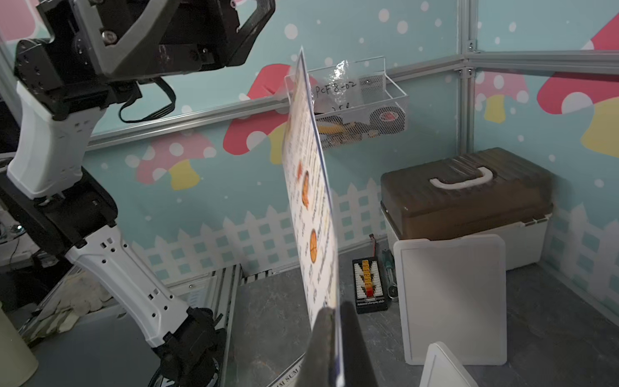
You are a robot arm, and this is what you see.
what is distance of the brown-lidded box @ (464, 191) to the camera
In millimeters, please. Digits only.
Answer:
542
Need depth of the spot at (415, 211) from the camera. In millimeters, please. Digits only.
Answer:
535
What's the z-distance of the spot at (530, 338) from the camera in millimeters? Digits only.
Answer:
493
